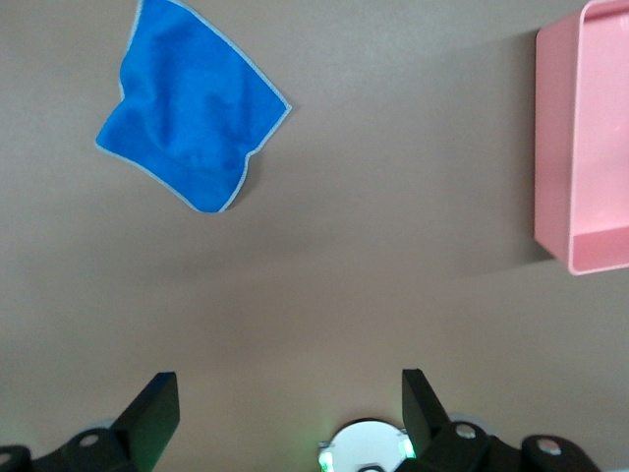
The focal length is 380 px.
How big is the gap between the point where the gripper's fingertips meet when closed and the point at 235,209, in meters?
0.427

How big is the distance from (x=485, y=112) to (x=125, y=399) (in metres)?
0.757

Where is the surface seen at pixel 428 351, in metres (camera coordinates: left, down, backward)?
(-0.191, 0.196, -0.653)

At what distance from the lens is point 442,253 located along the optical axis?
0.592 meters

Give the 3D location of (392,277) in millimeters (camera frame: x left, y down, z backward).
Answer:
(-120, 64, -605)

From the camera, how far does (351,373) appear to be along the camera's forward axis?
0.665m

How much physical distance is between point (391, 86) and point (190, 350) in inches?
20.65

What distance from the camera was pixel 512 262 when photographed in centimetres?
59.9

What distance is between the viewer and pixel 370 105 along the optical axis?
0.517m

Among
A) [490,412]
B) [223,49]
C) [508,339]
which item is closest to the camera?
[223,49]

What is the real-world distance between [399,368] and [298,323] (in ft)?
0.652

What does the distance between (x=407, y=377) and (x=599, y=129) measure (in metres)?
0.573

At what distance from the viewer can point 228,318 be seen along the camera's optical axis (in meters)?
0.625

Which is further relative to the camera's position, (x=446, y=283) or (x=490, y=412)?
(x=490, y=412)

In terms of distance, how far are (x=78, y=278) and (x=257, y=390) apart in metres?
0.351

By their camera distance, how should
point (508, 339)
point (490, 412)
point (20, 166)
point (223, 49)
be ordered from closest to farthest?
point (223, 49) → point (20, 166) → point (508, 339) → point (490, 412)

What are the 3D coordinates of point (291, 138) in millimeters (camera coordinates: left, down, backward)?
(35, -139, -530)

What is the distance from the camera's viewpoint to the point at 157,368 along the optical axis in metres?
0.657

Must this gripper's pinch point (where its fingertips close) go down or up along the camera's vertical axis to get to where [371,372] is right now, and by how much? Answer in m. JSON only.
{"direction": "down", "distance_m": 0.176}

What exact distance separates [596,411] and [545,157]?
20.36 inches

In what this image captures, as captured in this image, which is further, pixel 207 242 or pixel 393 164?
pixel 207 242

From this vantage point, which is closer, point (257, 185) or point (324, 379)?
point (257, 185)

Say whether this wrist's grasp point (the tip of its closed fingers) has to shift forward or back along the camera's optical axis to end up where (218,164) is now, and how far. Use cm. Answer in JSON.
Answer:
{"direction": "forward", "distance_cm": 35.6}

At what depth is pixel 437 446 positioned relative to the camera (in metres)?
0.099

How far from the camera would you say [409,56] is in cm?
49.7

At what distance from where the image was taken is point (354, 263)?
0.595 meters

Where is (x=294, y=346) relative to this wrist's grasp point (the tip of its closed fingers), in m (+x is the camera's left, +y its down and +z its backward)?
(0.027, 0.125, -0.481)
